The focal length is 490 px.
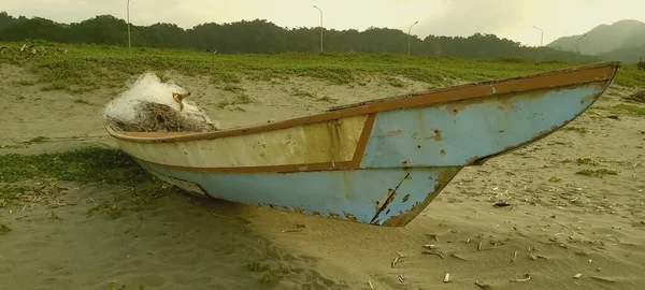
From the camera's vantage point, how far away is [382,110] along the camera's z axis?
3.18 meters

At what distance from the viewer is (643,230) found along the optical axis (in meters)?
4.50

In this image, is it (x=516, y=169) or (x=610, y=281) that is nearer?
(x=610, y=281)

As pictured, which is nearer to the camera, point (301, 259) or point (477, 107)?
point (477, 107)

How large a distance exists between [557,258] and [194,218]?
3237mm

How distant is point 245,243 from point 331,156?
1.33 meters

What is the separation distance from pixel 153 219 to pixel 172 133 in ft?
4.27

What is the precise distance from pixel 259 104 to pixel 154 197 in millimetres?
8078

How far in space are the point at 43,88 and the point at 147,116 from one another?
23.9ft

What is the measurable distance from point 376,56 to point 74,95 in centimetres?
1809

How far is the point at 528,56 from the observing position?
6944cm

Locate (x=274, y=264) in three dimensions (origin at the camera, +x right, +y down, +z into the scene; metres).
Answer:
(-0.38, 0.95, 3.89)

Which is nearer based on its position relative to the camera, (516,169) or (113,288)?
(113,288)

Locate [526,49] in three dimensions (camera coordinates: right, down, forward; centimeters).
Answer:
(3061, -1429, 7394)

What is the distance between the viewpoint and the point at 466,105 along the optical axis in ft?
9.82

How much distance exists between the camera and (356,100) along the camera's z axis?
14453 mm

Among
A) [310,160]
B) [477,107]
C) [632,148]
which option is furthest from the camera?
[632,148]

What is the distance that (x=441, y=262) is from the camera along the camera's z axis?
398 centimetres

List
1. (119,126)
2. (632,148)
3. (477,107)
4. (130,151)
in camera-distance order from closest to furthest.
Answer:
(477,107) < (130,151) < (119,126) < (632,148)

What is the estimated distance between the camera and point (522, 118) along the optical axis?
288 cm

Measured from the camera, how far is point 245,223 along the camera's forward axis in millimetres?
4664

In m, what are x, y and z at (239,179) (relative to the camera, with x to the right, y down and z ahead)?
(-0.68, 0.28, 4.01)

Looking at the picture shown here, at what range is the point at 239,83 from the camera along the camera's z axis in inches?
575
